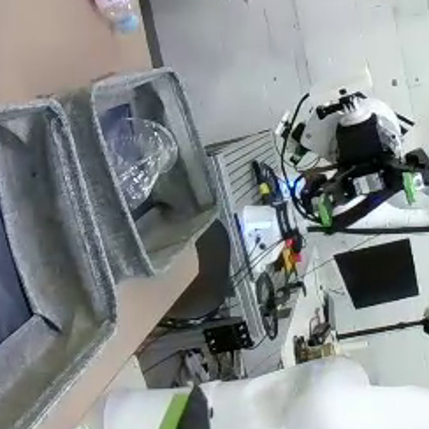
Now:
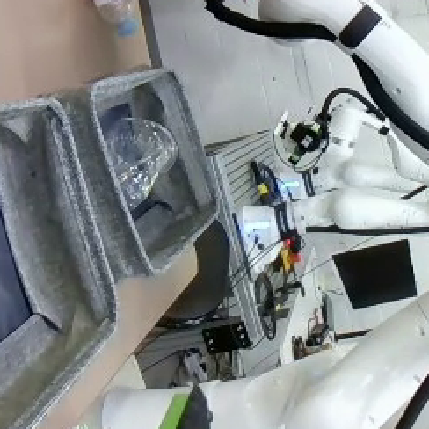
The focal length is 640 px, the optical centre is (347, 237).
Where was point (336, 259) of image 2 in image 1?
[337, 258]
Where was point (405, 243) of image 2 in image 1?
[406, 242]
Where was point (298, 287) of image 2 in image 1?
[299, 287]
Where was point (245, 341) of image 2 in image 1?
[246, 341]
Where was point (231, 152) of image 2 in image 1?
[232, 151]
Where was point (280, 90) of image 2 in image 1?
[281, 89]
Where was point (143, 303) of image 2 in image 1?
[144, 303]
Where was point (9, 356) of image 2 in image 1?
[9, 357]
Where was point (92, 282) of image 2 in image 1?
[92, 282]
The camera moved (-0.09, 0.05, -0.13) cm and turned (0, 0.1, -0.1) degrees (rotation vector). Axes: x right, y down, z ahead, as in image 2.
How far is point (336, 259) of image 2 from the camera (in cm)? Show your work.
Same point in image 1: (337, 258)
Lens distortion: small
Without the rotation = (337, 258) rotated by (0, -0.1, 0.1) degrees = (336, 258)
Disparity in y = 258 − 259 = -1 px, too small to triangulate
Estimated depth ≈ 291.4 cm
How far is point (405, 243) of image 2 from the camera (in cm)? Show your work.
Same point in image 1: (406, 242)
Lens distortion: small
Without the rotation = (406, 242) rotated by (0, -0.1, 0.1) degrees = (405, 242)
Disparity in y = 242 − 243 = -1 px, too small to triangulate
Estimated depth ≈ 287.1 cm
